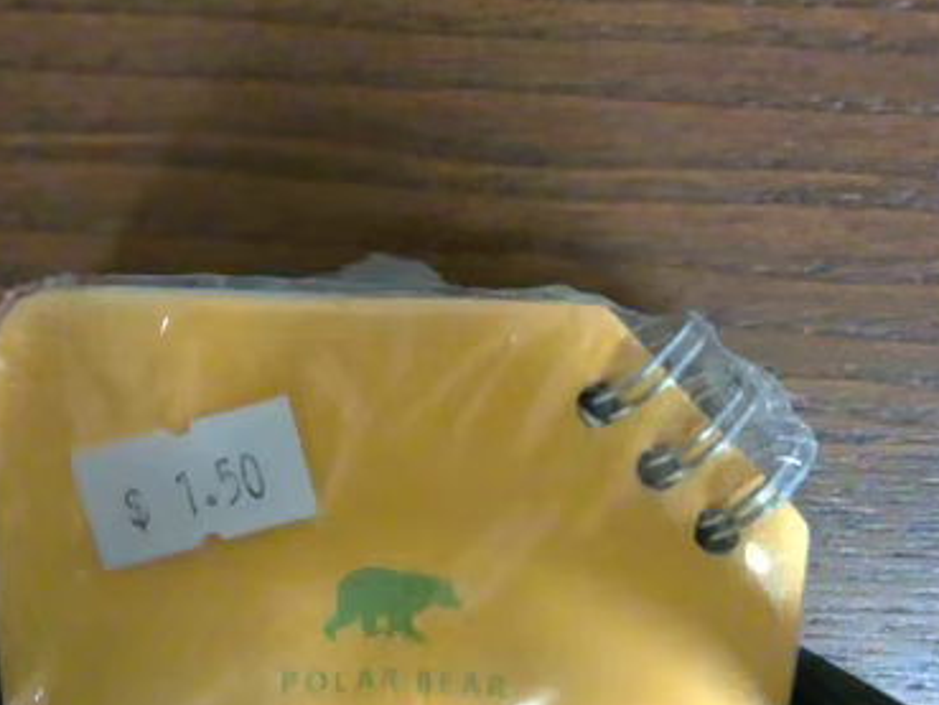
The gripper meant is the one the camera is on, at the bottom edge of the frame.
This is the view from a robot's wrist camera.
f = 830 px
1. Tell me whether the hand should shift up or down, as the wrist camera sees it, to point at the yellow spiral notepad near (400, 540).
up
